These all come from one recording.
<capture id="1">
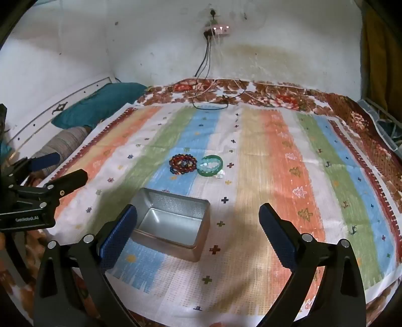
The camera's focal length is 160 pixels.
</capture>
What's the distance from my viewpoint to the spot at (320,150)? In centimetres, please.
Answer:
About 44.0 cm.
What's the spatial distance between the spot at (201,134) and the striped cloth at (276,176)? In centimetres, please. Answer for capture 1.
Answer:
Just about 31.0 cm.
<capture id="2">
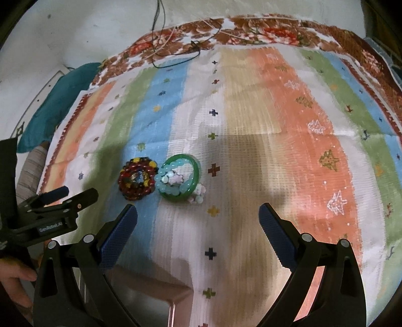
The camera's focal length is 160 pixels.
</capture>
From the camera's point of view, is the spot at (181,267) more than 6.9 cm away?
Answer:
yes
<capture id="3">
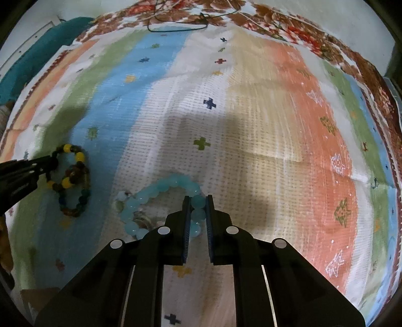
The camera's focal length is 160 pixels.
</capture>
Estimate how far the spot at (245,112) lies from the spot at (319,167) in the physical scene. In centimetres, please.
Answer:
That's roughly 11.6 cm.
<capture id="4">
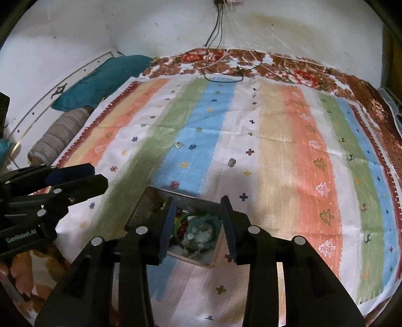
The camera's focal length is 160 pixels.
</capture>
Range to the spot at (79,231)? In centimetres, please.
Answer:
25.6 cm, roughly.
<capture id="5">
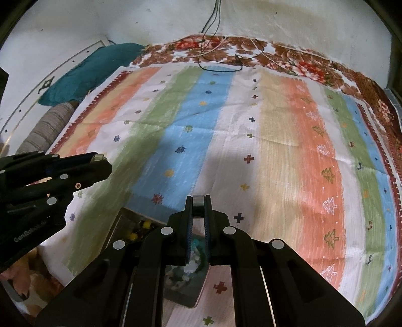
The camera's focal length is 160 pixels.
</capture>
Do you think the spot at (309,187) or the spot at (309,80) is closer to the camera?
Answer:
Closer: the spot at (309,187)
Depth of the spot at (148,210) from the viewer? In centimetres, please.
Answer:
I'd estimate 25.3 cm.
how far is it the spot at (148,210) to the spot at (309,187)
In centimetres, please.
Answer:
My estimate is 30.3 cm.
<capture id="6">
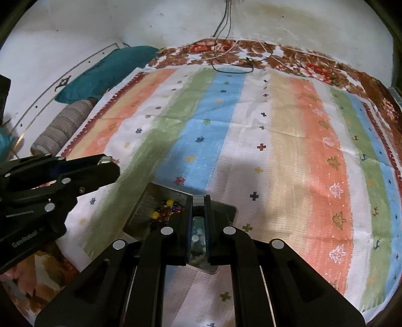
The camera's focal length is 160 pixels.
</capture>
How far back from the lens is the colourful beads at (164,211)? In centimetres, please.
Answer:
Its depth is about 26.2 cm.
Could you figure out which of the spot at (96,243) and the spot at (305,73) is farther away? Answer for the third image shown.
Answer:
That's the spot at (305,73).
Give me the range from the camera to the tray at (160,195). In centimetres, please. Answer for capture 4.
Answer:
The depth is 26.1 cm.
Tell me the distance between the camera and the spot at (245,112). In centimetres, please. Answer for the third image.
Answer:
The camera is 17.3 cm from the spot at (245,112).
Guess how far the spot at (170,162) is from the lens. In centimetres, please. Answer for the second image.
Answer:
24.7 cm from the camera.
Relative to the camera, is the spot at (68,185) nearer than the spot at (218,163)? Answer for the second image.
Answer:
no
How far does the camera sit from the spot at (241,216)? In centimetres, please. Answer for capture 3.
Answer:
Depth: 12.7 cm.
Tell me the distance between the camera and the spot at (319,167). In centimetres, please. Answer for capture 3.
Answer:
Roughly 14.8 cm.
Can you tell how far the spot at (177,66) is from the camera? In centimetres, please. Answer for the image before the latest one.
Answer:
That's 59.6 cm.
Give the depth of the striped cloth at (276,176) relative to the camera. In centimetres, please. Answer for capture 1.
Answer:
It's roughly 36.8 cm from the lens.
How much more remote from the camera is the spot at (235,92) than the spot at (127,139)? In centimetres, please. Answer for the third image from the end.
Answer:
The gap is 9.7 cm.
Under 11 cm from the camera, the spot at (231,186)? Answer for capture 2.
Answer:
no
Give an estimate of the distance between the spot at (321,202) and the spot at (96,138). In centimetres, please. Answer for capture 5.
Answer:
About 58.3 cm apart.
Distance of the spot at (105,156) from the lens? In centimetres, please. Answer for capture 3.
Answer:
I'd say 15.0 cm.
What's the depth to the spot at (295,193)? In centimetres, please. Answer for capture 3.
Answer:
Close to 13.6 cm.
